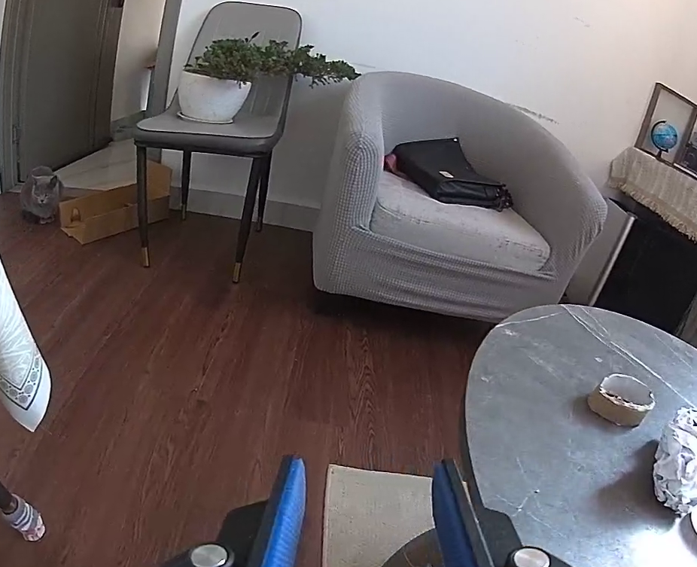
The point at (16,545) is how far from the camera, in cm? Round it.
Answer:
52cm
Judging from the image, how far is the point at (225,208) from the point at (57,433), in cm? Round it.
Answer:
115cm
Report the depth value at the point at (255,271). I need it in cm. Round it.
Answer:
143cm
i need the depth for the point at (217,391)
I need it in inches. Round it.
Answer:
37in
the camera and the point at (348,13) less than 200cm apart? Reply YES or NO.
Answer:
YES
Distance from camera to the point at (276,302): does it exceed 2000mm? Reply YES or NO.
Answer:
NO
